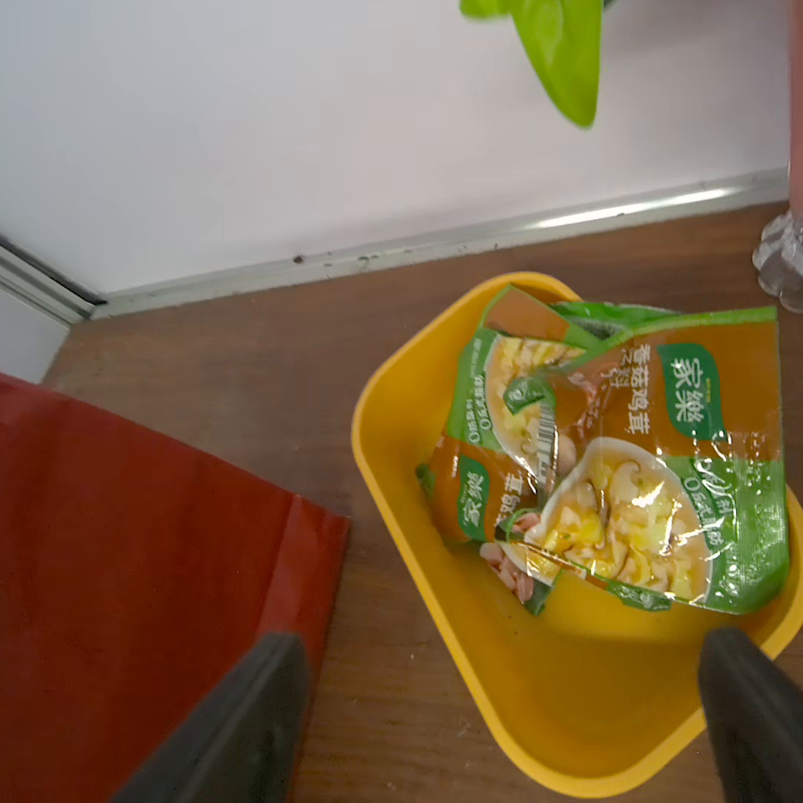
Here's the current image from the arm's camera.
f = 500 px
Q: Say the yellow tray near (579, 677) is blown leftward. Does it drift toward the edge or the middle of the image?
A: The middle
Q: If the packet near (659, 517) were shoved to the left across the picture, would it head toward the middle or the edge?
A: The middle
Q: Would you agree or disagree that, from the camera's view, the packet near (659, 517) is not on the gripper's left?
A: Agree
